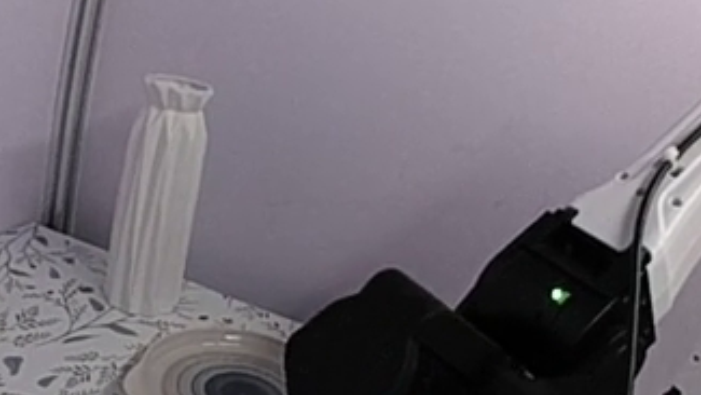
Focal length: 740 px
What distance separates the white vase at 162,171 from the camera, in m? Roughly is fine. 0.68 metres
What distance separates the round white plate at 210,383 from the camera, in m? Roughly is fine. 0.64 metres
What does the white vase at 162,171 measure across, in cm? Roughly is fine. 8 centimetres
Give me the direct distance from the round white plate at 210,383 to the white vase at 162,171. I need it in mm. 207 millimetres
